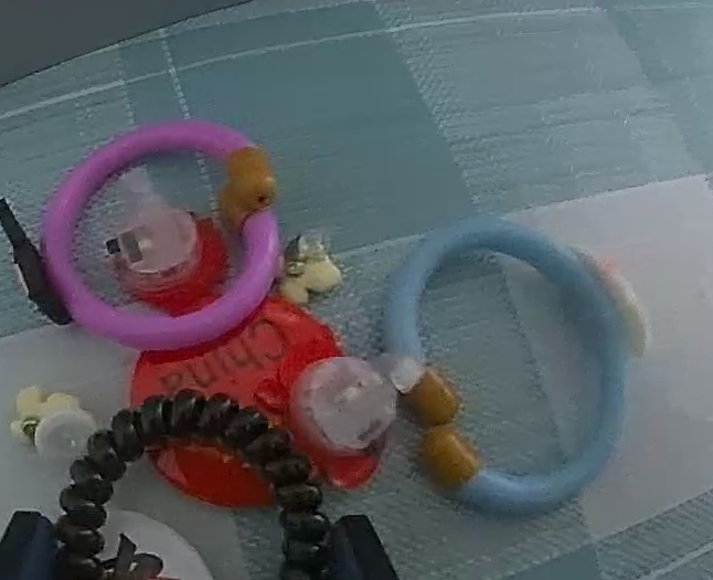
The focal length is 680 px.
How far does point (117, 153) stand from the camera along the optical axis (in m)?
0.14

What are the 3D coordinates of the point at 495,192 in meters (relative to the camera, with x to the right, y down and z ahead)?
(0.034, -0.023, 0.161)

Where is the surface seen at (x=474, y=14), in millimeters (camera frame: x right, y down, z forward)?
(37, -79, 184)

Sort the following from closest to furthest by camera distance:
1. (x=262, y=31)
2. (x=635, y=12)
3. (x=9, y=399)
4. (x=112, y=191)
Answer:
(x=9, y=399) < (x=112, y=191) < (x=262, y=31) < (x=635, y=12)

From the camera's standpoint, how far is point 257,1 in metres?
0.17

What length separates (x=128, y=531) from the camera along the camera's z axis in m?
0.12

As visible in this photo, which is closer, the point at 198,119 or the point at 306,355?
the point at 306,355

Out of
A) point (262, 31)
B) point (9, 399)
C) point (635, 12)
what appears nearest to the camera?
point (9, 399)

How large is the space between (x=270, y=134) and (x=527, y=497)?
0.323 feet

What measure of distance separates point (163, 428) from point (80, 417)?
0.70 inches

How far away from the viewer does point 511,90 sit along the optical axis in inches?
6.87

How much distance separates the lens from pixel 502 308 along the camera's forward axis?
14.9cm

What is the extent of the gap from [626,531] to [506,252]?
0.216 ft

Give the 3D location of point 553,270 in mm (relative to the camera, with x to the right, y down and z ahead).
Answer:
(44, -5, 146)

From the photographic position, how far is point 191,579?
11.3cm

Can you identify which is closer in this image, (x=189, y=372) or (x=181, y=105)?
(x=189, y=372)

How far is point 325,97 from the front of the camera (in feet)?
0.54

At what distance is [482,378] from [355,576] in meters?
0.06

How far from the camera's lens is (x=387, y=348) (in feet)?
0.45

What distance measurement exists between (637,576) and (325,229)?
0.10 metres

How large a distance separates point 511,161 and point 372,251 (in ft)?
0.15

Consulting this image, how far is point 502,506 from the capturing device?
5.06 inches

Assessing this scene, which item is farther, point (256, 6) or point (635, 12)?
point (635, 12)
